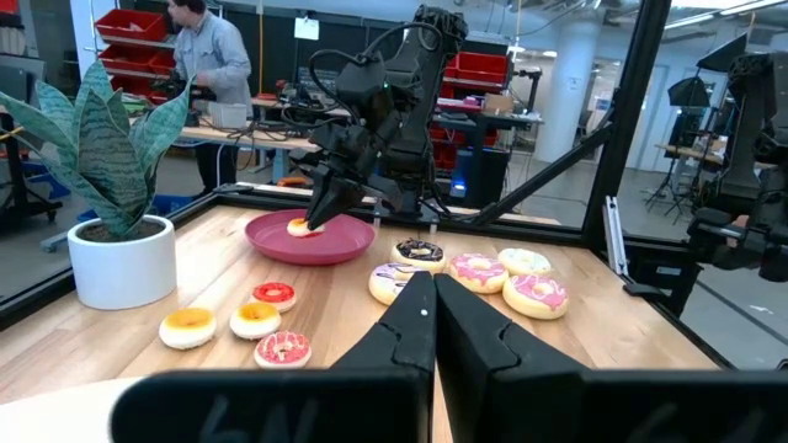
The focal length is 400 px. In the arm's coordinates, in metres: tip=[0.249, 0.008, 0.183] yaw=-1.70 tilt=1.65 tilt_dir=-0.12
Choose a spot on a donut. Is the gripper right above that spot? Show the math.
Donut: at (534, 294)
Spot straight below the gripper: below the picture
Error right in the picture ≈ 0.178 m
Error up in the picture ≈ 0.355 m
Picture right, in the arm's axes = (cos(yaw), sin(yaw)) = (cos(-1.70), sin(-1.70)) = (-0.129, -0.992)
Picture up, in the arm's axes = (-sin(yaw), cos(yaw)) = (0.992, -0.129)
Move = error right × picture right + error up × picture up = 0.178 × (-0.129, -0.992) + 0.355 × (0.992, -0.129) = (0.329, -0.222) m
Goal = tip + move = (0.249, 0.008) + (0.329, -0.222) = (0.578, -0.214) m
Distance to move = √(0.329² + (-0.222)²) = 0.397 m
Lined up (within 0.02 m)? 0.397 ≥ 0.02, so no
